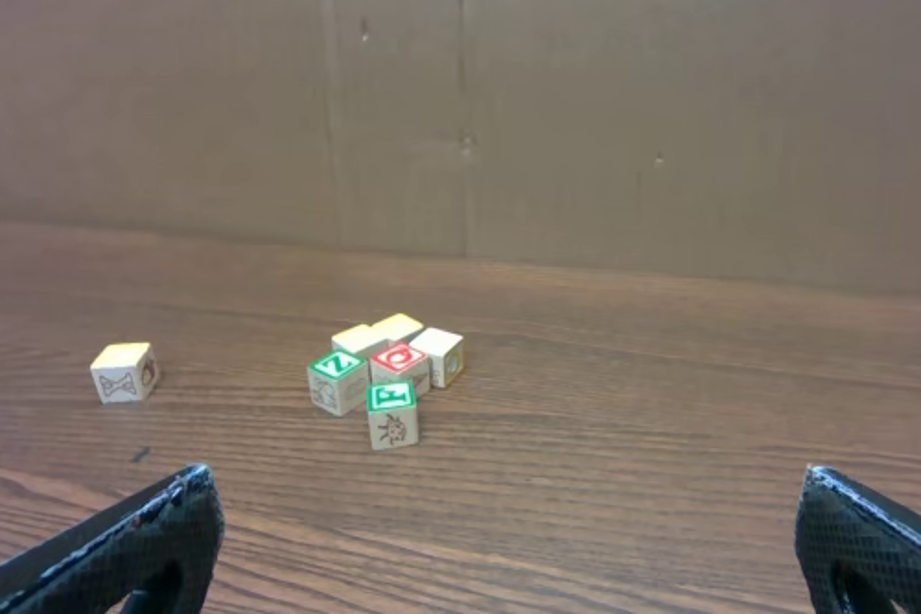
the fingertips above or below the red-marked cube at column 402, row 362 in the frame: below
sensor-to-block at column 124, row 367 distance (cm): 41.2
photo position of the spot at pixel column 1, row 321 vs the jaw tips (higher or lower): higher
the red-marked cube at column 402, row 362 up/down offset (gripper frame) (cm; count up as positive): -15.5
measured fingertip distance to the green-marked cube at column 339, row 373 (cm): 32.9
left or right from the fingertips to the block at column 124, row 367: left
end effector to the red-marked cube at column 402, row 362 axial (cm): 28.4
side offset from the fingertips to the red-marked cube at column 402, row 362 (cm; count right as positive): -7.3
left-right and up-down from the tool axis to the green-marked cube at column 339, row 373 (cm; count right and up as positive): -11.3, -15.4
